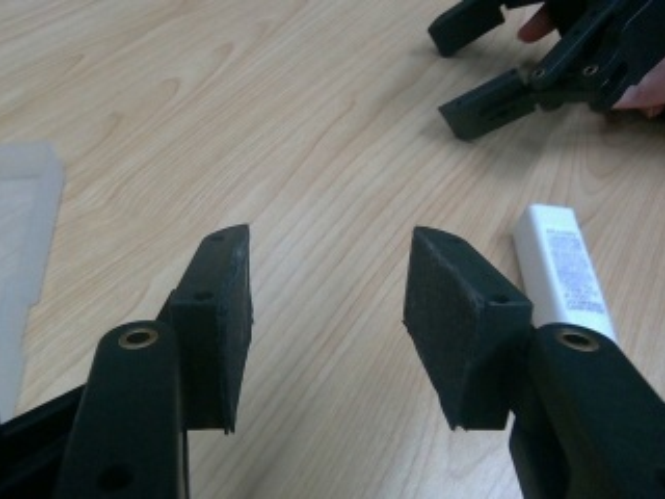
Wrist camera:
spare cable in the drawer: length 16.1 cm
Question: Distance between the point at [564, 269] and point [422, 206] please
In centimeters, please.
Answer: 6.6

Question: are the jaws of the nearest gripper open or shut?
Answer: The nearest gripper's jaws are open.

Question: I want to know how far point [7, 140] is from the camera. In centimeters, please.
Answer: 21.5

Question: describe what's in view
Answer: Two black grippers are over a light wood-grain table, with a white printed object on the right, a translucent plastic item at the left edge and part of a hand at the top right.

Question: What's the distance from my viewpoint to point [213, 46], in centimeters?
Answer: 28.0

Question: For this image, is the camera closer to the point at [564, 269] or not, when compared with point [375, 177]? Answer yes or no.
Answer: yes

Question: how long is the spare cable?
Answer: The spare cable is 16.1 cm long.

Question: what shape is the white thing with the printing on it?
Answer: a long rectangular block

